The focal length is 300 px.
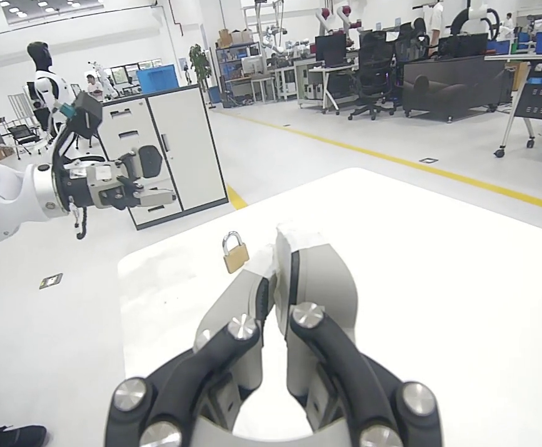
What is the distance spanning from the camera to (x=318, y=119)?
15.482 ft

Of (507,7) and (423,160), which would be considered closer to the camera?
(423,160)

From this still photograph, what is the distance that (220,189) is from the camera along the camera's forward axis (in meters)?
2.41

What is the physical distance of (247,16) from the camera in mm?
6232

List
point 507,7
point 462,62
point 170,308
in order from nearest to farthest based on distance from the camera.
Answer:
1. point 170,308
2. point 462,62
3. point 507,7

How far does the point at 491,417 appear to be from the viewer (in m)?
0.23

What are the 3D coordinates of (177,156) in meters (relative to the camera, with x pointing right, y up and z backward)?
(-0.658, 0.483, -2.143)

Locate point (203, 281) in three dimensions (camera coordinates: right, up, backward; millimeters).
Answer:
(-105, -90, -472)

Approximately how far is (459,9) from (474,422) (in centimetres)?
465.2

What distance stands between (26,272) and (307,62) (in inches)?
189.41

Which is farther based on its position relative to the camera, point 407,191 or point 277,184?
point 277,184

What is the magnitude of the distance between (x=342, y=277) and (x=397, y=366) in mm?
249

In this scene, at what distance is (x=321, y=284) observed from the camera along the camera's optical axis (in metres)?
0.10

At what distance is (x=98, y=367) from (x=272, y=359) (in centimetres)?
126.3

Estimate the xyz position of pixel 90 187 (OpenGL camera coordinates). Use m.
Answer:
(-0.250, 0.052, -0.409)

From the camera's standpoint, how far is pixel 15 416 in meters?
1.04

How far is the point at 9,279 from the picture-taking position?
1.95m

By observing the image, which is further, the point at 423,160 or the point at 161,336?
the point at 423,160

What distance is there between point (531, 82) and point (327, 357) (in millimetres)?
3059

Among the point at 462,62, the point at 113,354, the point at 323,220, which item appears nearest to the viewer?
the point at 323,220

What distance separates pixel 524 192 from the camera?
1860 millimetres

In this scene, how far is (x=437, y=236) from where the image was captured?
1.499 ft

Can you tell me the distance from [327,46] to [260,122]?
1.46 m
